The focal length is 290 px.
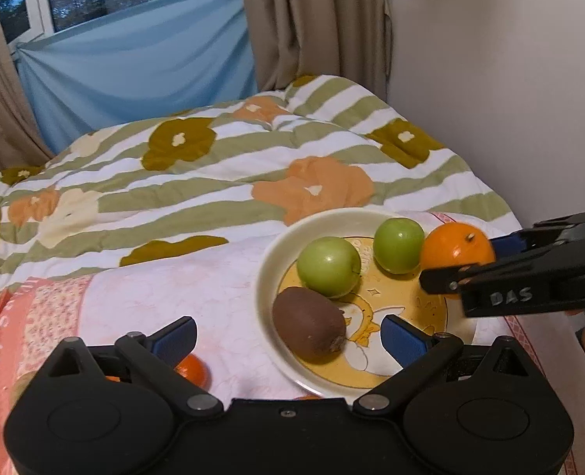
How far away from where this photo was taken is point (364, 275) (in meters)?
0.27

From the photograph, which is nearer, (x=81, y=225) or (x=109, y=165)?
(x=81, y=225)

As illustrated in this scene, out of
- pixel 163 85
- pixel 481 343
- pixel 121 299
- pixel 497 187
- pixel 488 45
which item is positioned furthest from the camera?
pixel 163 85

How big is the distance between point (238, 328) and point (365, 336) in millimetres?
111

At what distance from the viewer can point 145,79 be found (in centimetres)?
108.0

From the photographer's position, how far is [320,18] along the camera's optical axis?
89.8cm

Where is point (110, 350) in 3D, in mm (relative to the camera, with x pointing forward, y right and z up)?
(85, -67, -41)

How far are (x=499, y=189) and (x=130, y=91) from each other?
1.57 m

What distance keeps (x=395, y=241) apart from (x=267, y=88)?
1111 millimetres

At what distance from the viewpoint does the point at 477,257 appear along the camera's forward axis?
0.552 ft

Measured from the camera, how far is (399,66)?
1085mm

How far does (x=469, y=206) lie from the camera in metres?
0.56

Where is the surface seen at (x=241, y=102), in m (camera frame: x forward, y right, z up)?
(1.079, -0.205, 0.547)

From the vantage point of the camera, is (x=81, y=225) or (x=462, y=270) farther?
(x=81, y=225)

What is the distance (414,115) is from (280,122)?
0.63 m

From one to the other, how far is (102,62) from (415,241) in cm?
145.3

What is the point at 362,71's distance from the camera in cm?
119.9

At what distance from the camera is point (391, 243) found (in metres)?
0.25

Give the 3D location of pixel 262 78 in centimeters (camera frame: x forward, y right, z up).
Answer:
(112.5, -12.5, 69.4)

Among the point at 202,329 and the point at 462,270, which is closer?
the point at 462,270

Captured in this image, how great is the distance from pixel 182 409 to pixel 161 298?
243mm

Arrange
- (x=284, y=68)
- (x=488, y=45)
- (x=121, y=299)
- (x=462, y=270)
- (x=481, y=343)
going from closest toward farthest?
(x=462, y=270)
(x=481, y=343)
(x=121, y=299)
(x=488, y=45)
(x=284, y=68)

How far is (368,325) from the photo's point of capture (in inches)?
9.34
